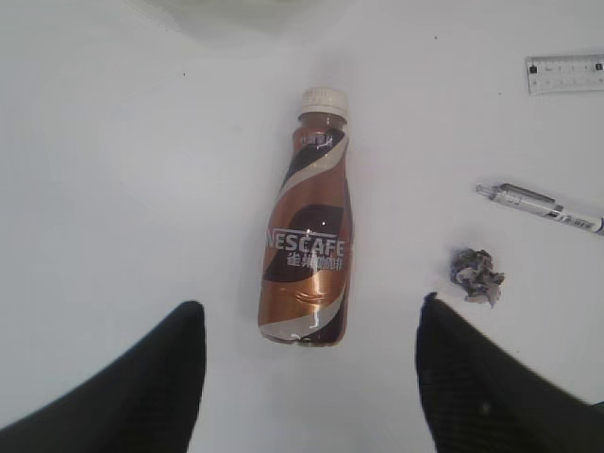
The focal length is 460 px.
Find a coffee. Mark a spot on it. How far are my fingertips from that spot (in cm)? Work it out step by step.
Where the fingertips would meet: pixel (311, 333), depth: about 12.0 cm
Coffee: pixel (310, 236), depth: about 28.1 cm
Forward = object depth - fingertip depth = 28.1 - 12.0 = 16.1 cm
Right of the fingertips: about 0.2 cm
Down from the fingertips: about -1.6 cm
Total distance = sqrt(forward^2 + right^2 + down^2) = sqrt(16.1^2 + 0.2^2 + (-1.6)^2) = 16.2 cm
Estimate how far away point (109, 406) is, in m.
0.073
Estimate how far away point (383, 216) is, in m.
0.343
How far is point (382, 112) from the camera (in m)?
0.346
